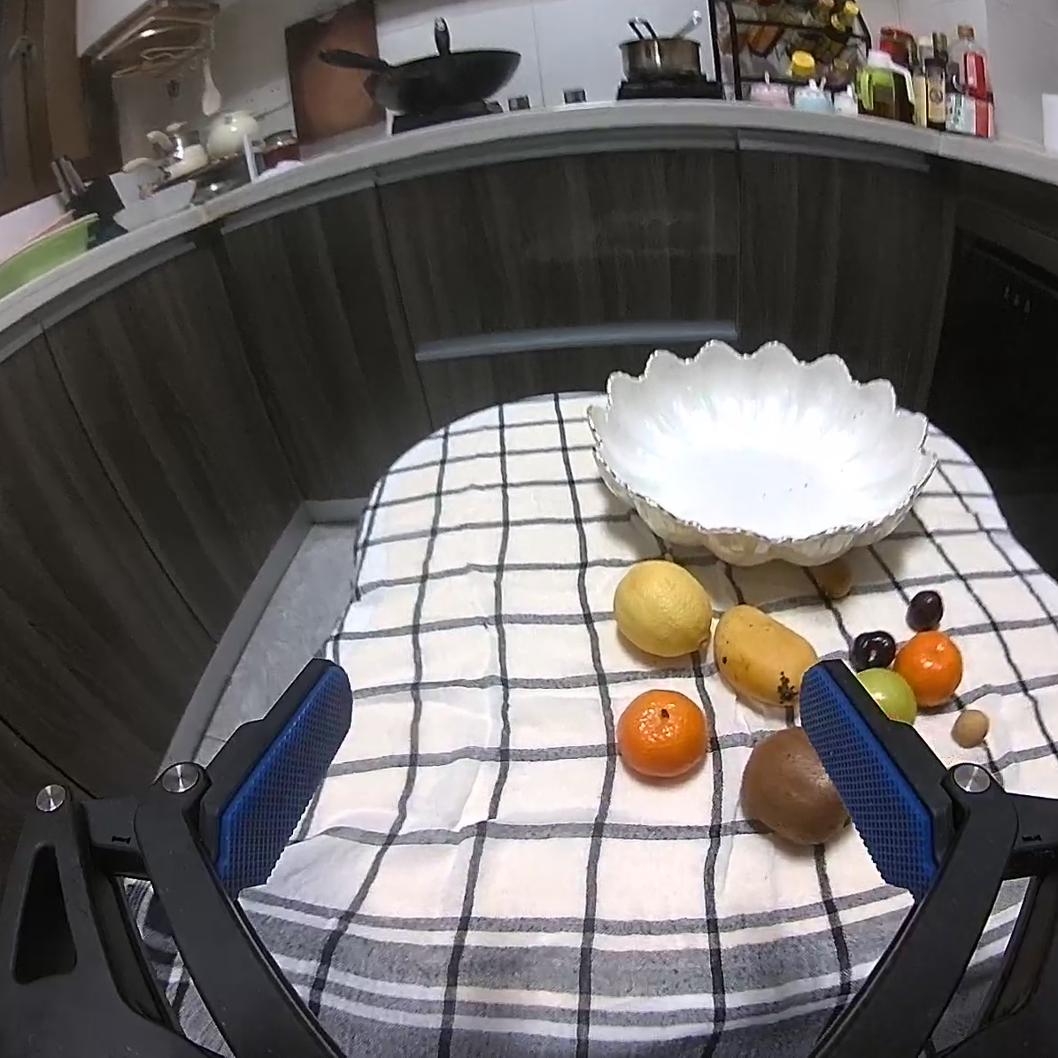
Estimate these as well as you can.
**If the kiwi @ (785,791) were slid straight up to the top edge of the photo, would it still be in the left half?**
no

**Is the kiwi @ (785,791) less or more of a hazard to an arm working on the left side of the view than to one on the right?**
less

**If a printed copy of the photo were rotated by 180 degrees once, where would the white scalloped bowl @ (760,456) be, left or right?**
left

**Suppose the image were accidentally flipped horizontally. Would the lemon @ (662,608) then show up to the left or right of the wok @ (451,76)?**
left

